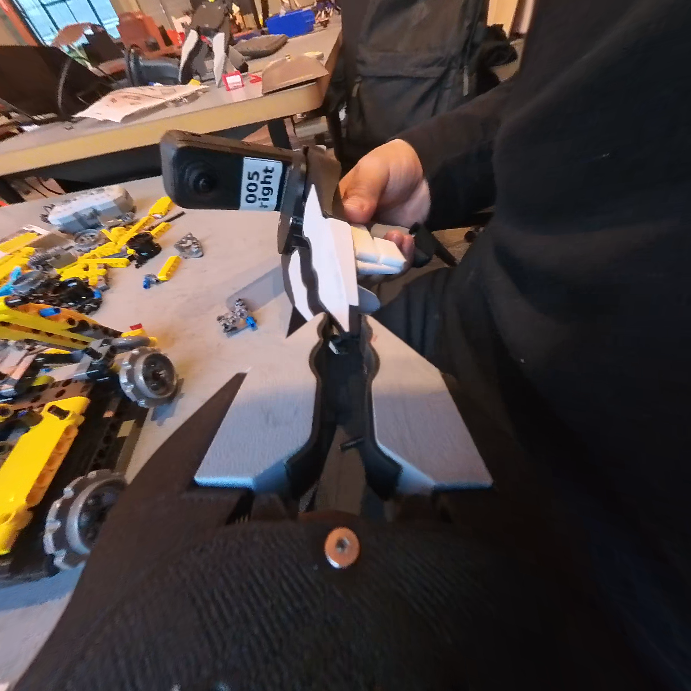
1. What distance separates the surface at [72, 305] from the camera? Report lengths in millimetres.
297
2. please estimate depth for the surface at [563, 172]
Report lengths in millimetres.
121
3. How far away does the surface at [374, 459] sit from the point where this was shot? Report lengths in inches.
2.8
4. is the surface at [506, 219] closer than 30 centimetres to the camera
Yes.
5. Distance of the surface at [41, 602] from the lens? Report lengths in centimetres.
13.6
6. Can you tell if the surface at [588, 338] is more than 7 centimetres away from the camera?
Yes.
